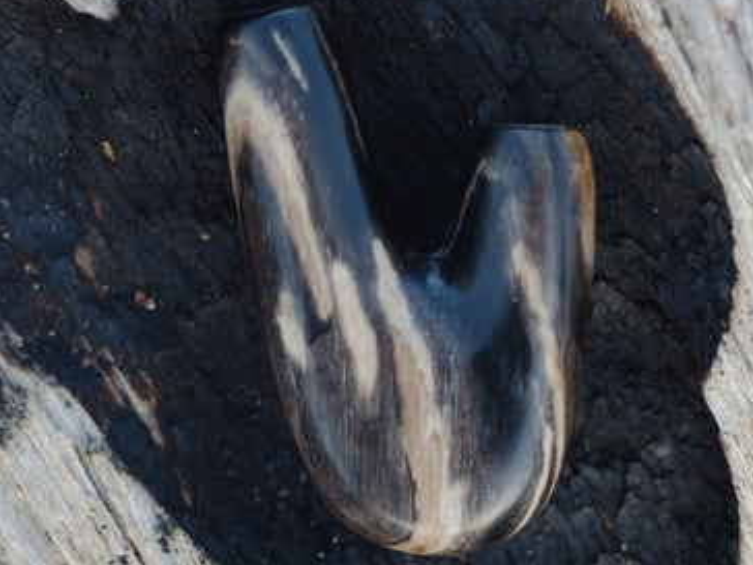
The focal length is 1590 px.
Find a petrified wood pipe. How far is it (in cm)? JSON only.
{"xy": [398, 323], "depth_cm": 19.3}
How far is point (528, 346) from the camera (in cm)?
19.4
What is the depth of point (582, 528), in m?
0.211
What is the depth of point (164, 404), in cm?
20.7
